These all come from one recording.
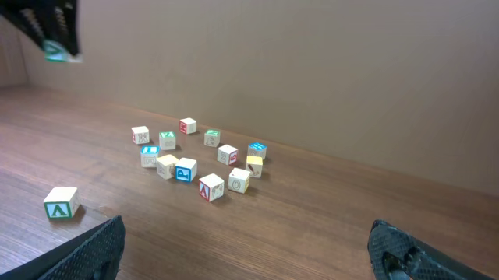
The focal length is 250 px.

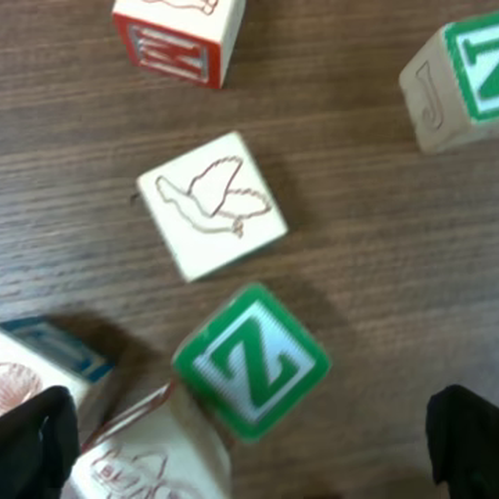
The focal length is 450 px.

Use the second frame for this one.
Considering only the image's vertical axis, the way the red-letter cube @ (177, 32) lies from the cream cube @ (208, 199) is up.
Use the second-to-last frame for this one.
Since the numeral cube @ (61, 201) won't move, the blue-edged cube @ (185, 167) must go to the left in the image to meet it.
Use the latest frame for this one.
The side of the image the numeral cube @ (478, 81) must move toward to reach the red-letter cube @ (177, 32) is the left.
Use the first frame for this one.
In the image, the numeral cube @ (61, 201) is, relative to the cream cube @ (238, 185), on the left.
